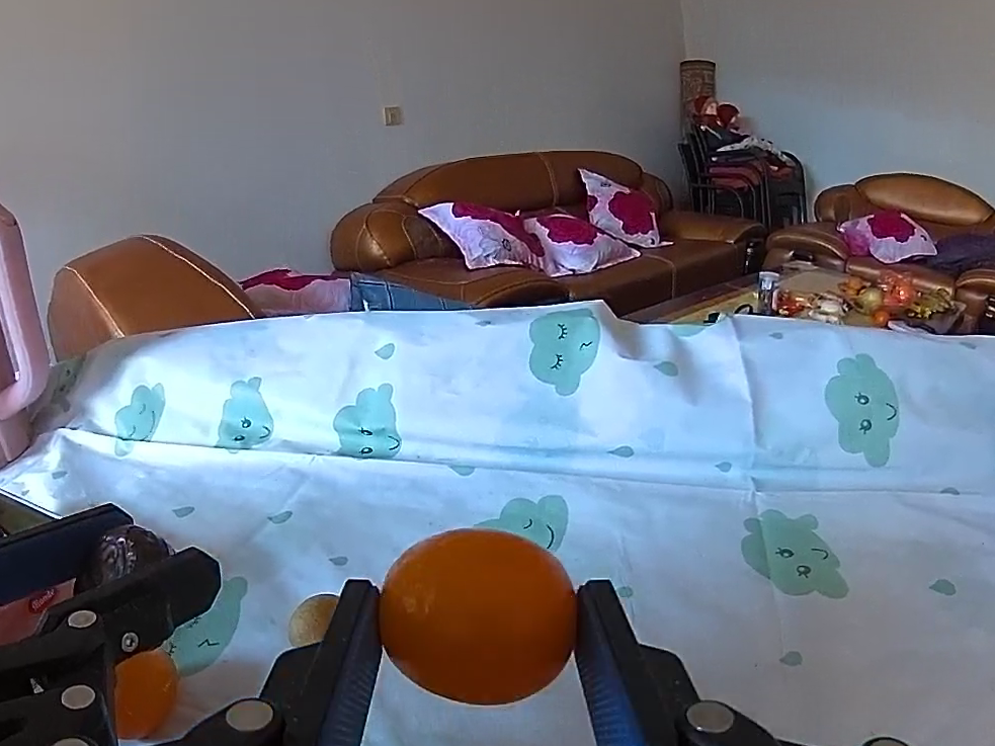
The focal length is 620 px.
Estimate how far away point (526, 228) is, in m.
2.421
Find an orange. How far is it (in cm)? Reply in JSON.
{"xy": [479, 615], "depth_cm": 10.7}
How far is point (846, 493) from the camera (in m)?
0.278
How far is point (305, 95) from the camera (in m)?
2.241
